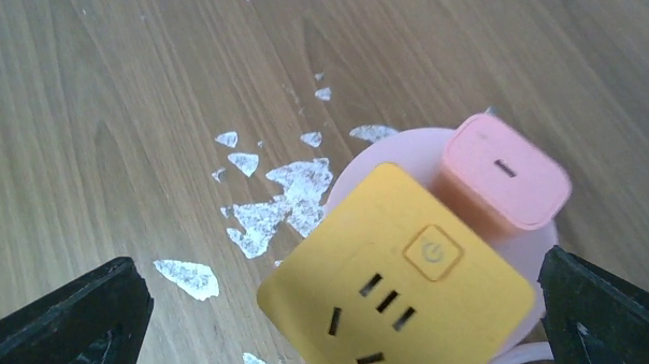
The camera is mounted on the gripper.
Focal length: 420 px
1. For an observer way out past the round pink socket at [416, 149] and the yellow cube adapter at [394, 300], facing the camera, which would be the background object, the yellow cube adapter at [394, 300] or the round pink socket at [416, 149]?
The yellow cube adapter.
2. Would a depth camera at this viewpoint give the yellow cube adapter at [394, 300] a lesser depth reading than the round pink socket at [416, 149]?
Yes.
3. A hand sweeping in sideways from the left side of the frame would come level with which one first, the pink plug block at [506, 189] or the yellow cube adapter at [394, 300]?
The yellow cube adapter.
4. Which way would a fan aimed from the pink plug block at [506, 189] at the yellow cube adapter at [394, 300] push the air, left or right as seen by the camera?
Left.
5. Scanning this photo from top to bottom, which of the yellow cube adapter at [394, 300] or the round pink socket at [416, 149] do you reach last?
The yellow cube adapter.
